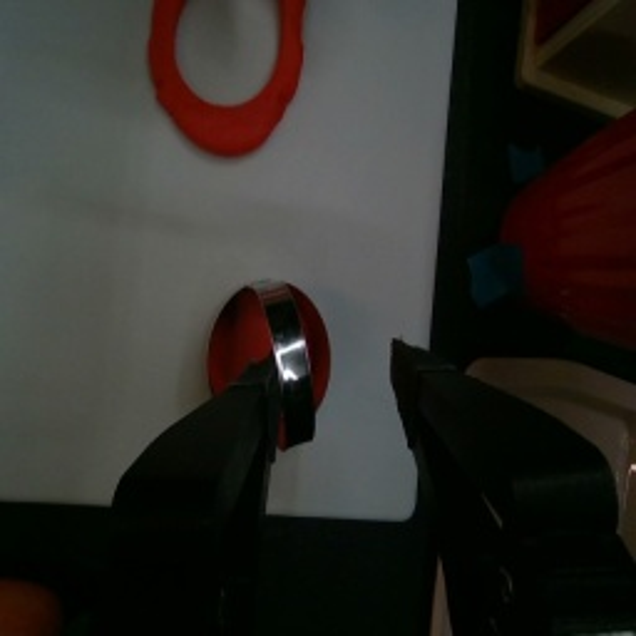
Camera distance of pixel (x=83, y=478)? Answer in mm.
173 millimeters, roughly.
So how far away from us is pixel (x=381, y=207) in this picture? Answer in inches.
Pixel (x=381, y=207) sits about 8.0 inches away.
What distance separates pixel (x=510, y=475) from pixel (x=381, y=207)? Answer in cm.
About 14.8 centimeters, straight-line.
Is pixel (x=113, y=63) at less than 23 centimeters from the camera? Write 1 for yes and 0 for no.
1
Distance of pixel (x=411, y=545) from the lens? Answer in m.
Its depth is about 0.209 meters.
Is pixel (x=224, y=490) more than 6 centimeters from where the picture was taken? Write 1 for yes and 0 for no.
1
